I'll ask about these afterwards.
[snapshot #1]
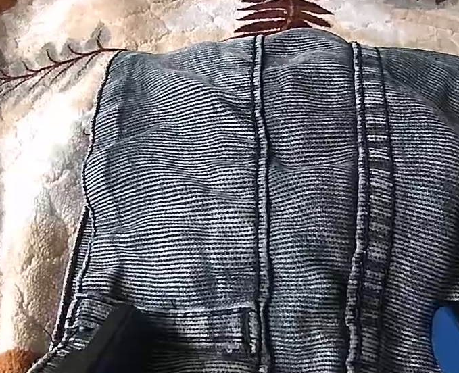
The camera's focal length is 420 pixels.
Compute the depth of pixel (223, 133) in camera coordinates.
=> 0.133 metres
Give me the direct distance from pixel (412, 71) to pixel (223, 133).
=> 0.073 metres
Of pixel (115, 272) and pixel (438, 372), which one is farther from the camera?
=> Pixel (115, 272)
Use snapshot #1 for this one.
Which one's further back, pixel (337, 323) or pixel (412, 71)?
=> Pixel (412, 71)
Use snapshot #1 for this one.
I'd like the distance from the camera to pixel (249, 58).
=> 0.149 metres
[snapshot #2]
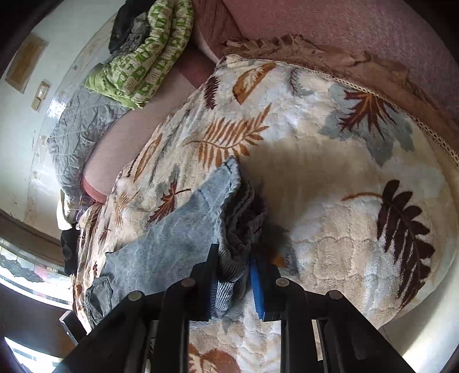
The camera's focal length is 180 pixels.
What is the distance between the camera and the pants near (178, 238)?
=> 0.238 metres
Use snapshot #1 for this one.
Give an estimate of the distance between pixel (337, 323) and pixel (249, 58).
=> 0.098 metres
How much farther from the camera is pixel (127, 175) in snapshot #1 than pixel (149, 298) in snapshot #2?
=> 0.067 metres
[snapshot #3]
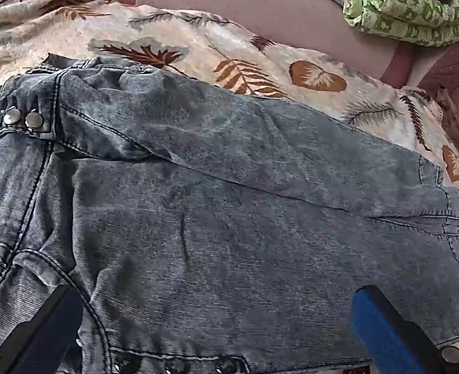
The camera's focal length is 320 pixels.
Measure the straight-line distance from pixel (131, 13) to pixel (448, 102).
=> 0.793 metres
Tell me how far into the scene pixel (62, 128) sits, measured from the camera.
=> 0.246 metres
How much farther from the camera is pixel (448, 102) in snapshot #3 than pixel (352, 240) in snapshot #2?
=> 0.560 metres
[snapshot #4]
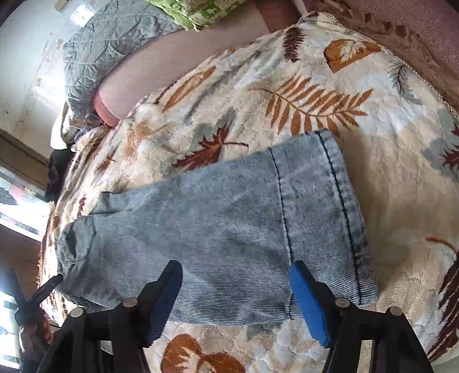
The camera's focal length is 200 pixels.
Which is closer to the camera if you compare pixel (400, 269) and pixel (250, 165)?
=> Pixel (400, 269)
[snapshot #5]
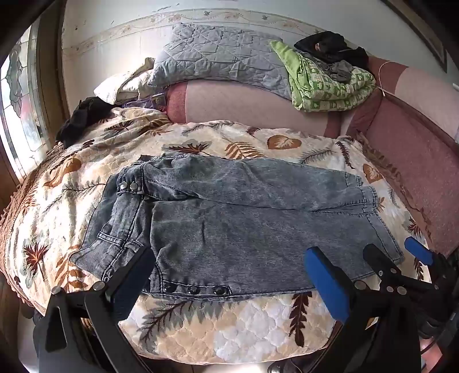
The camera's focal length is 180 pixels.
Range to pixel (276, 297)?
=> 0.216 metres
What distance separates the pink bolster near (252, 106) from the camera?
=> 0.643 metres
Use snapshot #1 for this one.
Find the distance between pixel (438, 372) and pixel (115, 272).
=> 0.097 metres
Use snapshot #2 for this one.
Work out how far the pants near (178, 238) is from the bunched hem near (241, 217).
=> 0.125 metres
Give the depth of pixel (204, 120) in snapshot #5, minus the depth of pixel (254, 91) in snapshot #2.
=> 0.370 metres
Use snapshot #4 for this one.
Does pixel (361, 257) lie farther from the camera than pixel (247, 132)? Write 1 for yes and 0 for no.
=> 0
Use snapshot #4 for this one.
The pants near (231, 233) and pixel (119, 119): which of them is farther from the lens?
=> Pixel (119, 119)
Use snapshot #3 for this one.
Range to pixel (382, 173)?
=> 0.385 metres
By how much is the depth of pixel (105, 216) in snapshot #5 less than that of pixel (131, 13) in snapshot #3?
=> 0.227 metres
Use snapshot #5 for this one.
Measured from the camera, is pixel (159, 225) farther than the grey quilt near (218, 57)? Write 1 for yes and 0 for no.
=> 0
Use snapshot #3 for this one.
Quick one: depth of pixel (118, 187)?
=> 0.251 metres
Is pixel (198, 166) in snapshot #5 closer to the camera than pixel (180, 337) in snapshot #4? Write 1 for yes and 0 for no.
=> 0
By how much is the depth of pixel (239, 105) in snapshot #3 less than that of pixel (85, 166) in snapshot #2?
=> 0.256 metres
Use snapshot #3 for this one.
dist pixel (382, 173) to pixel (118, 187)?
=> 0.325 metres
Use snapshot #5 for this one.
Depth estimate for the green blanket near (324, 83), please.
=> 0.482 metres
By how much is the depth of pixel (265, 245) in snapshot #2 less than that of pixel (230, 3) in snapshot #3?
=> 0.419 metres
